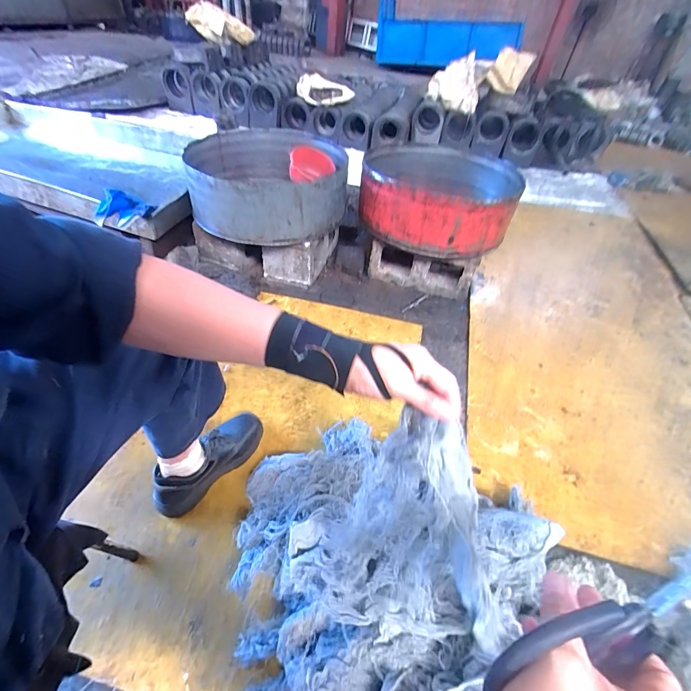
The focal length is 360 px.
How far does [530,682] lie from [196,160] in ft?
5.170

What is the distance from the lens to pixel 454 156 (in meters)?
1.432

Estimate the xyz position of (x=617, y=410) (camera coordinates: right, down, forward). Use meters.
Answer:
(0.760, 0.182, 1.016)

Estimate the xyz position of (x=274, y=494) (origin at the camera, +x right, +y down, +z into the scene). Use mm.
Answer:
(-141, 295, 720)

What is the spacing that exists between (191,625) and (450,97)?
2.923m

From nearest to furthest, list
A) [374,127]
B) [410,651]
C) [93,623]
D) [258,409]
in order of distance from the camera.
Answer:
[410,651] → [93,623] → [258,409] → [374,127]

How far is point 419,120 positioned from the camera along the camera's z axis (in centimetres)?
250.6

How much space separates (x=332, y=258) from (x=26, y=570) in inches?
50.14

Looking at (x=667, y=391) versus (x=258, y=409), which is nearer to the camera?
(x=258, y=409)

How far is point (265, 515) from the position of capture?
70.0 centimetres

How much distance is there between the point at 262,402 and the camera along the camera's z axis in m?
0.957

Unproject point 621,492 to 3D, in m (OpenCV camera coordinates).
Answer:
(0.644, 0.344, 0.849)

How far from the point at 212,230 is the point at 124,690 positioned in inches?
44.13

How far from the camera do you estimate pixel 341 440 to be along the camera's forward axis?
0.813 meters

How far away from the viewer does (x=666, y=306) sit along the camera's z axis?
4.606 ft

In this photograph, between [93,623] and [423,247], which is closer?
[93,623]

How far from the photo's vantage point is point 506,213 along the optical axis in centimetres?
114.1

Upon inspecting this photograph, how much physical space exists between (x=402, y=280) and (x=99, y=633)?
120.9 cm

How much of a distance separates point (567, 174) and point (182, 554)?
2.659 meters

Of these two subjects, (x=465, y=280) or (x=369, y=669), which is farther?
(x=465, y=280)

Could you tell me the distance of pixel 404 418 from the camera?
0.371 meters

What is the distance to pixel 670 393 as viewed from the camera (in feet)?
3.518

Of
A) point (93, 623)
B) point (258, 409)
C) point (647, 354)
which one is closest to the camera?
point (93, 623)
